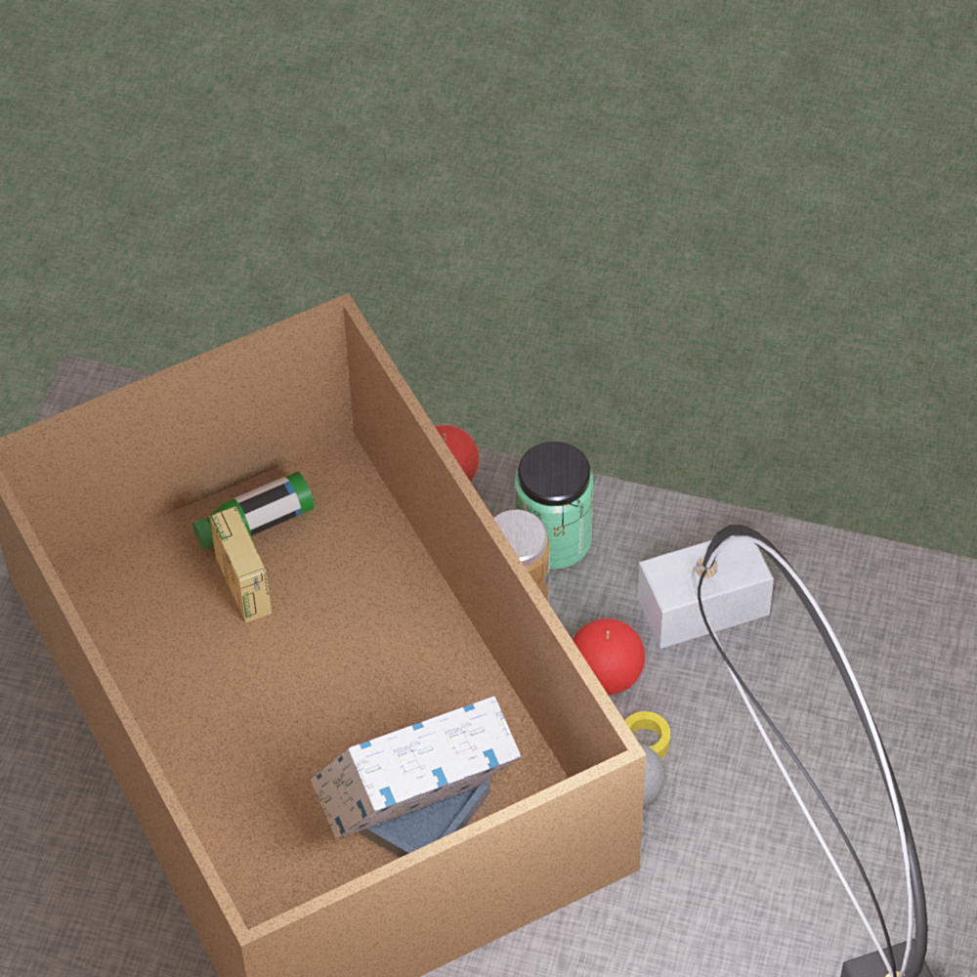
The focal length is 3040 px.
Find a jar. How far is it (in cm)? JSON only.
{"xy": [558, 497], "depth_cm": 299.4}
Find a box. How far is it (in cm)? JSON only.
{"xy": [414, 767], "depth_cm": 279.8}
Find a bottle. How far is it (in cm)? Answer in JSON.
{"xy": [263, 507], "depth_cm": 309.3}
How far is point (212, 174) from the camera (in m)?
4.306
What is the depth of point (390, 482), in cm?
313.2
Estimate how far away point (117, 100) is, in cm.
439.0
